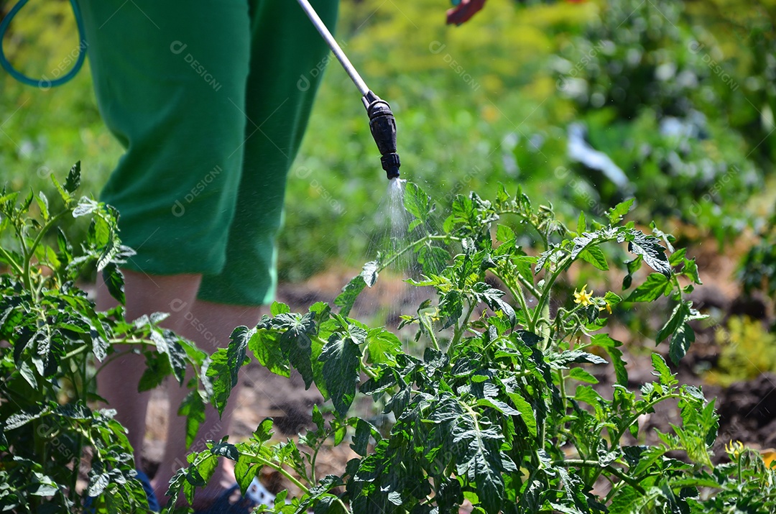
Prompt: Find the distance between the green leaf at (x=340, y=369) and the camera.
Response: 3.8 ft

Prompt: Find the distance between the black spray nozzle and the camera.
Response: 4.1 ft

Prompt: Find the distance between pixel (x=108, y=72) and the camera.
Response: 4.9 ft

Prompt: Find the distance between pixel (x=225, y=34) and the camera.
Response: 4.7 ft

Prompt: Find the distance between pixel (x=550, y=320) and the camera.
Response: 4.2 ft

